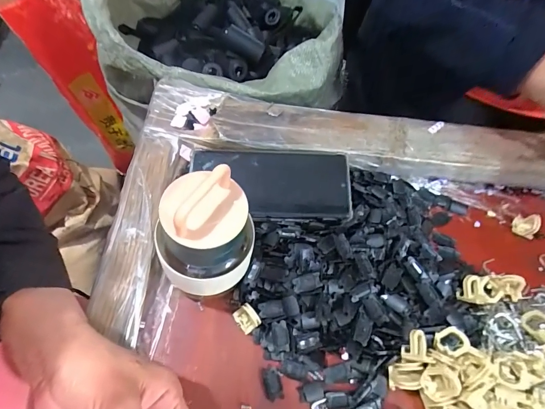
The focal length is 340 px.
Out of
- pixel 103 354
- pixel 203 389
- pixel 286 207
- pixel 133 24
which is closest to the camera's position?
pixel 103 354

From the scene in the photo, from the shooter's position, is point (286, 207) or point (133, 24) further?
point (133, 24)

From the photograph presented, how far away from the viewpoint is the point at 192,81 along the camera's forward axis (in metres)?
0.422

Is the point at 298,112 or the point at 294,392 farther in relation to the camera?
the point at 298,112

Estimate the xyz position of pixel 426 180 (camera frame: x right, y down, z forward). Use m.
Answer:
(0.173, -0.028, 0.394)

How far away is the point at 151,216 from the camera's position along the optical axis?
321 mm

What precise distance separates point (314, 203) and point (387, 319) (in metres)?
0.122

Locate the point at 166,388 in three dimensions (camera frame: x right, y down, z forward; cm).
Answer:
(-6.9, 11.8, 22.0)

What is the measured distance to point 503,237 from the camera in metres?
0.384

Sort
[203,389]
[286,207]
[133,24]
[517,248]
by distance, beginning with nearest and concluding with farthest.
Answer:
1. [203,389]
2. [286,207]
3. [517,248]
4. [133,24]

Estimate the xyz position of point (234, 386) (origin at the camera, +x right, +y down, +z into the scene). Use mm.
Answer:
(-31, 146, 278)

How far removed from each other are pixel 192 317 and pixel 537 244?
1.206ft

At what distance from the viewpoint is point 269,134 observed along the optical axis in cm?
37.3

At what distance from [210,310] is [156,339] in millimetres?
50

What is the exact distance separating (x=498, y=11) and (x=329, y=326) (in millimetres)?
400

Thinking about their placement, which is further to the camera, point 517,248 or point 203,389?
point 517,248

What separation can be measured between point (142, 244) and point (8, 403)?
147 millimetres

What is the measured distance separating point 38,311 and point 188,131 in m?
0.227

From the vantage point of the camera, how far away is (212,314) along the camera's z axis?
0.993 feet

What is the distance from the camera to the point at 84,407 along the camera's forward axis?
7.49 inches

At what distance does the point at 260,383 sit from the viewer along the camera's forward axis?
0.283 meters

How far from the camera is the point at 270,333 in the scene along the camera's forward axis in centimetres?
29.4

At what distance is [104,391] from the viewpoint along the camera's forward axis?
193 mm
